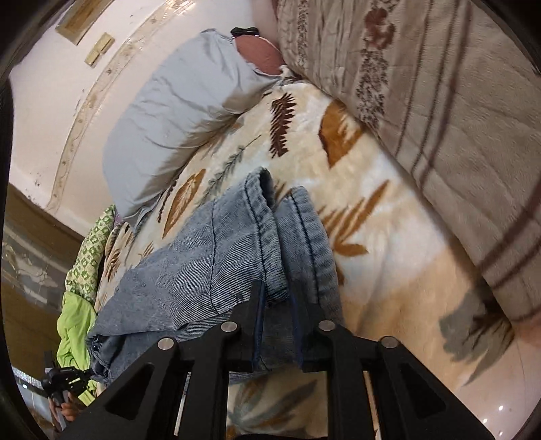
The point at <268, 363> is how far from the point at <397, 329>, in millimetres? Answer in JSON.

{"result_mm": 84}

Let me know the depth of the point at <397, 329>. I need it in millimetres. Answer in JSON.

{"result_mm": 98}

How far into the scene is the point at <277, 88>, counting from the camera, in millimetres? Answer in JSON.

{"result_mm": 407}

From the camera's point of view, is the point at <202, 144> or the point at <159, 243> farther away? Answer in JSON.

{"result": "point at <202, 144>"}

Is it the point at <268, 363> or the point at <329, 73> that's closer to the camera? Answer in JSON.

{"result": "point at <268, 363>"}

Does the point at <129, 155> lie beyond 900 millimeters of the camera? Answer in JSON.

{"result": false}

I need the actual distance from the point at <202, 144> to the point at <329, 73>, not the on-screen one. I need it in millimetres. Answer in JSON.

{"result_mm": 382}

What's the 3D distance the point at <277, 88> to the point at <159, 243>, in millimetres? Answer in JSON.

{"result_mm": 447}

